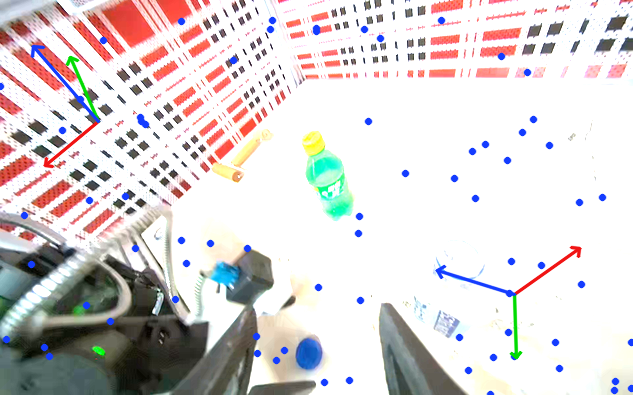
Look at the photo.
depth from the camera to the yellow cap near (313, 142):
29.9 centimeters
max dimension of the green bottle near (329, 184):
15.2 centimeters
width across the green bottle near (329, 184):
5.8 centimeters
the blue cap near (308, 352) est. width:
3.7 centimeters
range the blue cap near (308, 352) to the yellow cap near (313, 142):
25.7 centimeters
